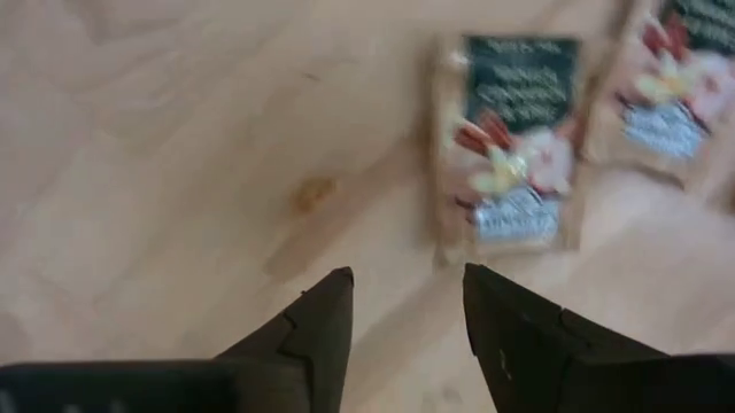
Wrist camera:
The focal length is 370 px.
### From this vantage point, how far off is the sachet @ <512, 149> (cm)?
13.4 centimetres

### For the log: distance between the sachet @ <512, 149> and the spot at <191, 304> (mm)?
125 millimetres

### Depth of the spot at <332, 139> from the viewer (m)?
0.119 metres

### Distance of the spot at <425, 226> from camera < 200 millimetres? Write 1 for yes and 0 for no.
1

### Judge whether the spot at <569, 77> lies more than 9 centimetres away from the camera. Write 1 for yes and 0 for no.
1

